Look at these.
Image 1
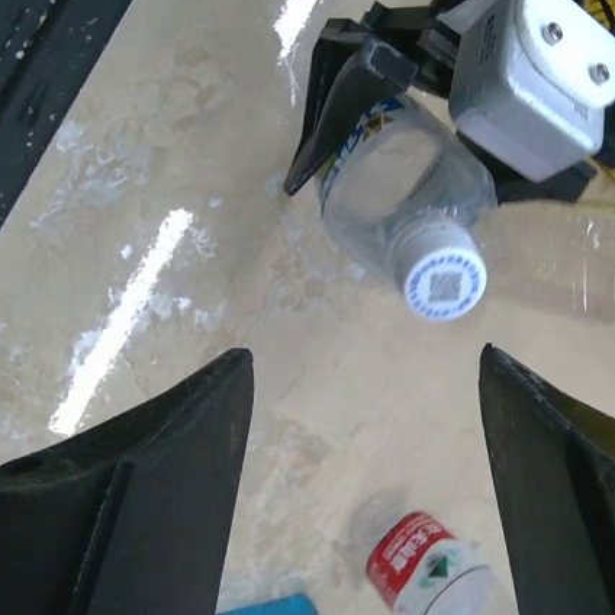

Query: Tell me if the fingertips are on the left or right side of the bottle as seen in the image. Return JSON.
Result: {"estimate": "left"}
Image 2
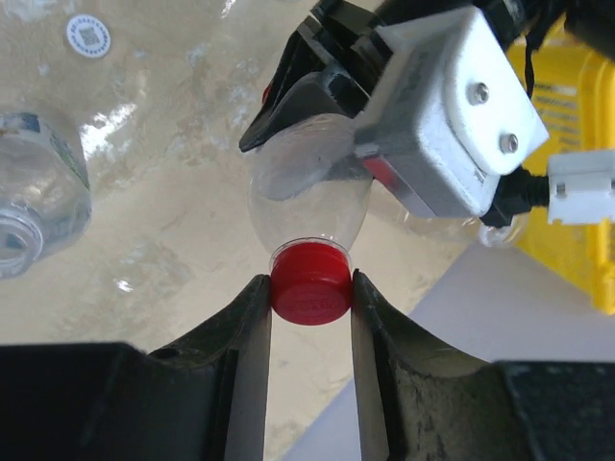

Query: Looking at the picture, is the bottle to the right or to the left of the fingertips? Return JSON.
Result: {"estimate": "left"}
